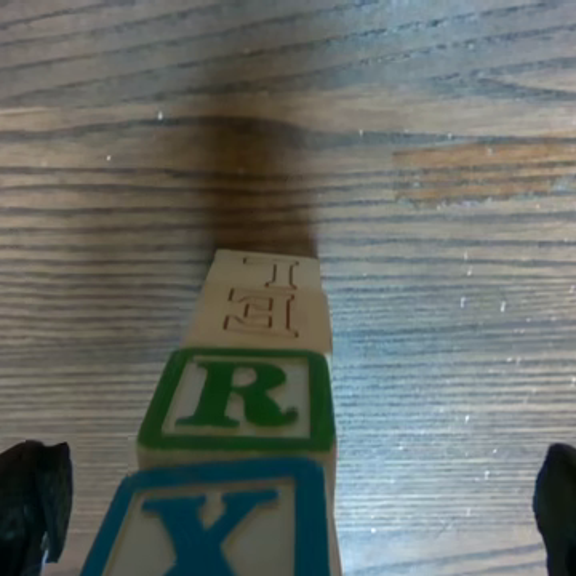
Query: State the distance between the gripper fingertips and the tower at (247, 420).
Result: 0.020 m
